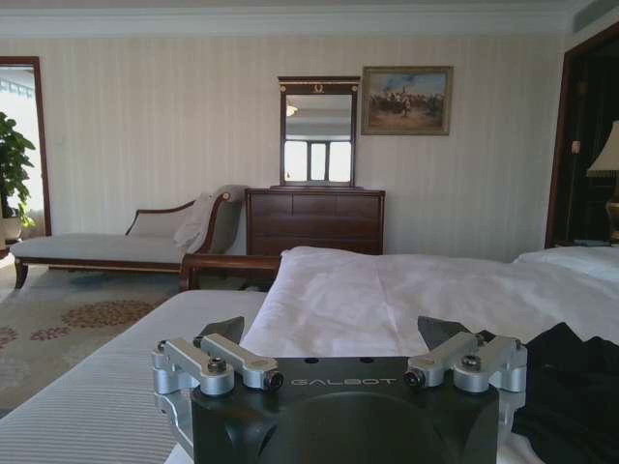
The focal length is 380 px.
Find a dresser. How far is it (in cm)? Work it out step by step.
Location: (288, 217)
Opposite edges: (247, 220), (382, 220)
Apparent span = 382 - 247 = 135 px
Actual span: about 109.9 cm
Depth = focal length * actual span / apparent span = 380 * 109.9 / 135 = 309.3 cm
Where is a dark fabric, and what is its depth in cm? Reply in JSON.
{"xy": [568, 420], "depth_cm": 41.4}
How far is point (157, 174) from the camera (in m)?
3.60
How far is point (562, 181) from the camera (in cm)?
327.2
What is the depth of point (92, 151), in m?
3.60
